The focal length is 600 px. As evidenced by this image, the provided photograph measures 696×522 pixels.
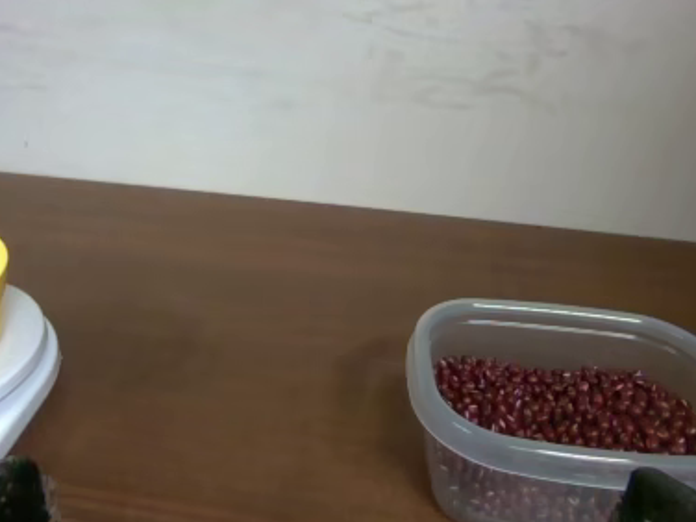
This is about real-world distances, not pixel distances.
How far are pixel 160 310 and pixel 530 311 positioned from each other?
0.257 m

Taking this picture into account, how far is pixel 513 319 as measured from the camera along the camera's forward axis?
33.5 centimetres

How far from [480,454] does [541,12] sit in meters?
0.432

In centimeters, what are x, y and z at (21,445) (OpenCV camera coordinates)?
(-17.3, 9.7, 31.1)

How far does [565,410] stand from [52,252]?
0.409m

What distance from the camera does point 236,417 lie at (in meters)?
0.343

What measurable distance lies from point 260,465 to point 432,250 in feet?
0.973

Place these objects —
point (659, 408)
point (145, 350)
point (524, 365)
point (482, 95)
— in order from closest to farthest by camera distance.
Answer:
point (659, 408)
point (524, 365)
point (145, 350)
point (482, 95)

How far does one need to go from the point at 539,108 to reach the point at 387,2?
173 millimetres

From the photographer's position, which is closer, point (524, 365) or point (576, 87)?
point (524, 365)

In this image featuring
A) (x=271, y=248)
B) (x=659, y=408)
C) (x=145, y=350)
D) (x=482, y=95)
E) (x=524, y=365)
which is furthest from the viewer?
(x=482, y=95)

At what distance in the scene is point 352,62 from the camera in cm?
56.2

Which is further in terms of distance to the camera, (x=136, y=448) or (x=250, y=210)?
(x=250, y=210)

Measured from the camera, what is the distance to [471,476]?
269 millimetres

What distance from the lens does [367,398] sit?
368 millimetres

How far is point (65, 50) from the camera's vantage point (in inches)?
22.43

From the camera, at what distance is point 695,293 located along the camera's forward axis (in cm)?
52.9

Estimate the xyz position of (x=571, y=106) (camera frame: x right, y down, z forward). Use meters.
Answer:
(0.210, -0.146, 0.571)

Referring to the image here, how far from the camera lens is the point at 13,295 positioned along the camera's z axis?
36.0 cm

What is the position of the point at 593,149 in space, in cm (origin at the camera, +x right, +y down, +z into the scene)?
(23.9, -10.9, 59.0)

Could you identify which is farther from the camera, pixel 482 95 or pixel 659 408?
pixel 482 95

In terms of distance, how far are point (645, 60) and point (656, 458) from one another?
425 mm

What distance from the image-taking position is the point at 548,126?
581 mm
